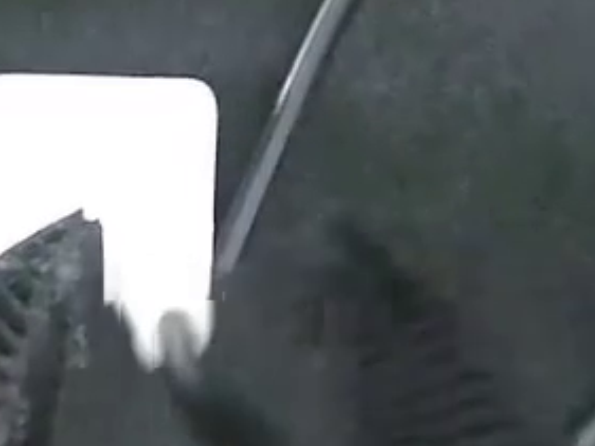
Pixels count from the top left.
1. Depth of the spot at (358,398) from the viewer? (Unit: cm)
10 cm
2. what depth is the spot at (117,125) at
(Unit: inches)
5 in
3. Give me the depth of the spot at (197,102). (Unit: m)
0.14 m
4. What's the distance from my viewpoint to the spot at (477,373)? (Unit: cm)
10 cm
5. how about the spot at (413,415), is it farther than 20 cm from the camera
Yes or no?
No
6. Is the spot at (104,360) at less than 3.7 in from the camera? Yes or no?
No
